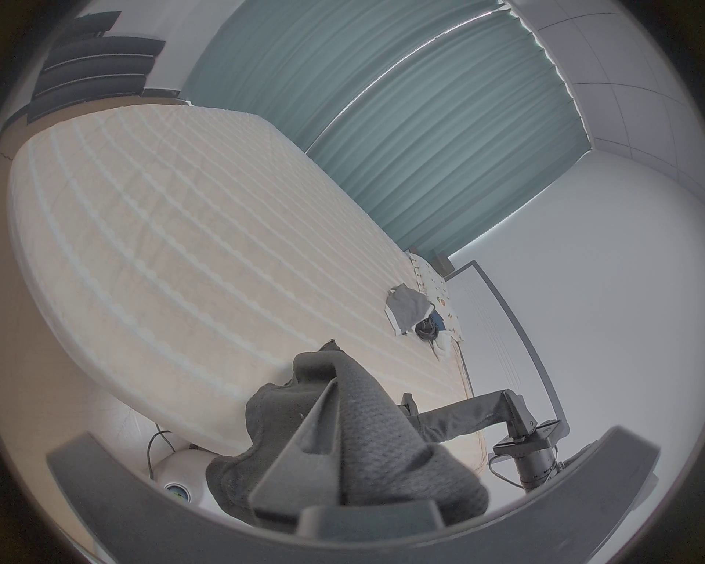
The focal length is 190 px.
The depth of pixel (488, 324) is 1.102 m.
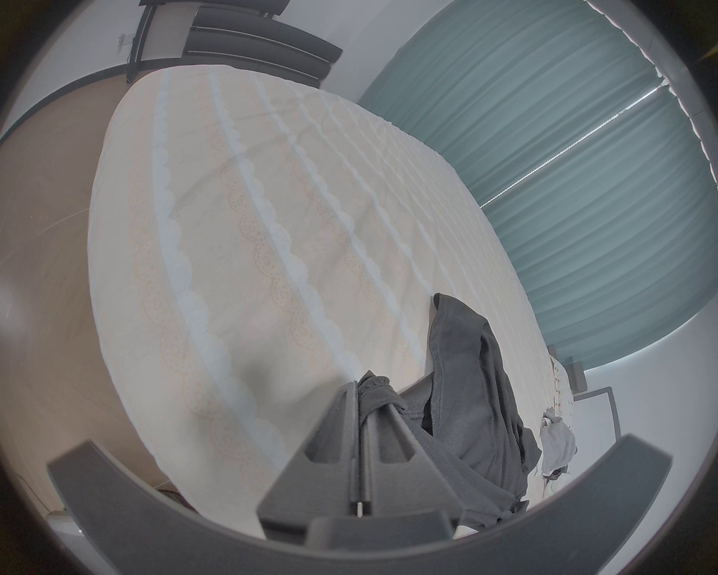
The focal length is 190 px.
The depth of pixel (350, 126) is 0.323 m.
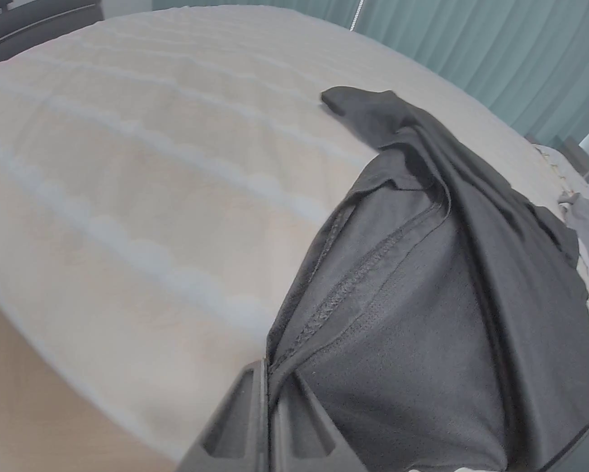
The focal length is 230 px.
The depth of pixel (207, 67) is 0.226 m.
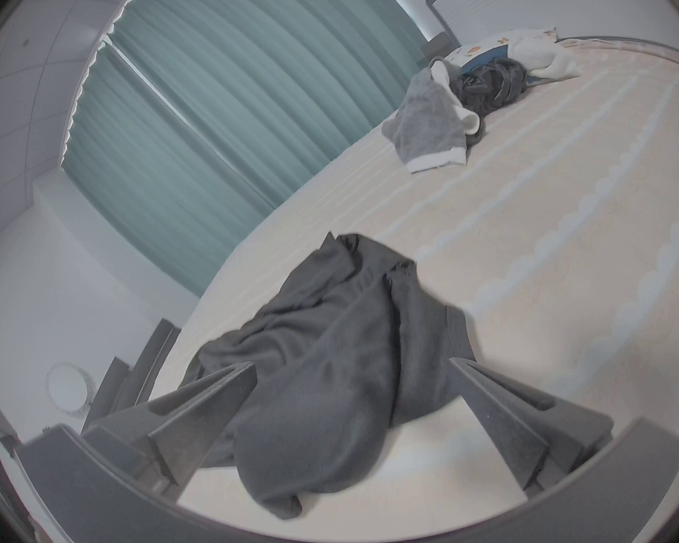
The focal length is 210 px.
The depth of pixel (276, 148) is 1.359 m.
